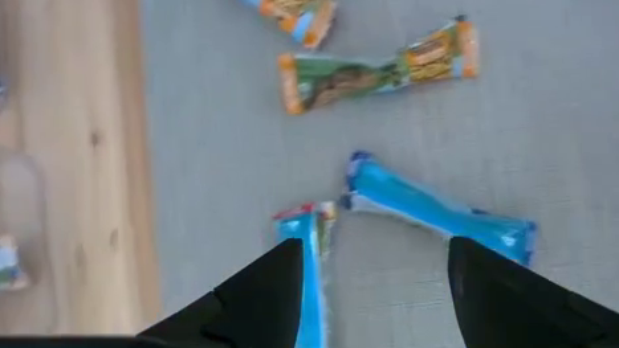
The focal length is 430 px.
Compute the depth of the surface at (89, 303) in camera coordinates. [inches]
12.2 inches.
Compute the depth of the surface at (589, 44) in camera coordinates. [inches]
11.7 inches.
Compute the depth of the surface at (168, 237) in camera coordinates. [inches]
12.2 inches.
